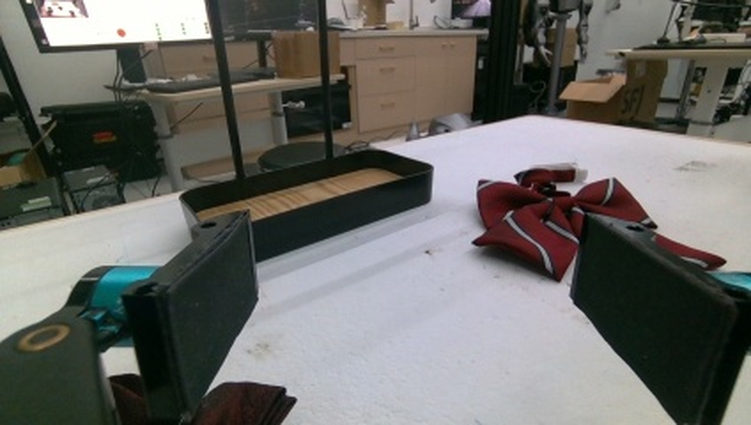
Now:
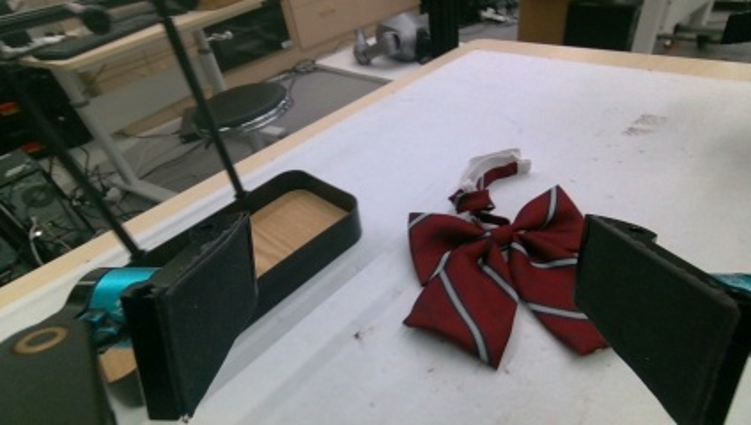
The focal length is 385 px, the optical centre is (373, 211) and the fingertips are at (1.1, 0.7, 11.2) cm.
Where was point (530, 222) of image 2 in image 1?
[590, 197]
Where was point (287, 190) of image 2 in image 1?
[363, 167]
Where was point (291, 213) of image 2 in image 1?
[364, 177]
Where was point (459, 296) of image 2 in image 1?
[526, 232]
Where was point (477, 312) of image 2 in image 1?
[544, 242]
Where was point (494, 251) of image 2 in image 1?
[556, 211]
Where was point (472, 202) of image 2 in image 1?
[535, 177]
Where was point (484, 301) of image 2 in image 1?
[549, 238]
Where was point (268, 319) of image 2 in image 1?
[345, 236]
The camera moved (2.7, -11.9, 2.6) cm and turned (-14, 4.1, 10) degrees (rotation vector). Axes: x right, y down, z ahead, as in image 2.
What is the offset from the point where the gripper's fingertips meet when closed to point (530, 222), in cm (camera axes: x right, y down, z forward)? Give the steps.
Same point in image 1: (590, 197)
Lens distortion: small
Without the rotation = (590, 197) rotated by (14, -4.1, -10) degrees = (551, 66)
Shift in y = 66 - 222 = -156 px
Pixels from centre = 66 - 211 = -145 px
Depth = (focal length * move down - pixels from centre * move ahead) / shift = (385 * (-11.9) - (-145) * 2.6) / (-156) = (-4581.5 - (-377)) / (-156) = -4204.5 / (-156) = 27.0 cm
Right of the camera = (x - centre x) * depth / focal length = (530 - 373) * 27.0 / 385 = 11.0 cm
Down from the camera = (y - centre y) * depth / focal length = (222 - 211) * 27.0 / 385 = 0.8 cm
Offset = (right, down, depth) - fingertips = (11.0, 0.8, 27.0) - (1.1, 0.7, 11.2) = (9.9, 0.1, 15.8) cm
Is that point where the fingertips would close? no
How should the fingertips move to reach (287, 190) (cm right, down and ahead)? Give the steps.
Same point in image 1: (363, 167)
Lens distortion: small
Without the rotation = (363, 167) rotated by (14, -4.1, -10) degrees = (317, 72)
Shift in y = 72 - 190 = -118 px
Pixels from centre = 72 - 211 = -139 px
Depth = (focal length * move down - pixels from centre * move ahead) / shift = (385 * (-11.9) - (-139) * 2.6) / (-118) = (-4581.5 - (-361.4)) / (-118) = -4220.1 / (-118) = 35.8 cm
Right of the camera = (x - centre x) * depth / focal length = (287 - 373) * 35.8 / 385 = -8.0 cm
Down from the camera = (y - centre y) * depth / focal length = (190 - 211) * 35.8 / 385 = -2.0 cm
Offset = (right, down, depth) - fingertips = (-8.0, -2.0, 35.8) - (1.1, 0.7, 11.2) = (-9.1, -2.7, 24.6) cm
Is that point where the fingertips would close? no
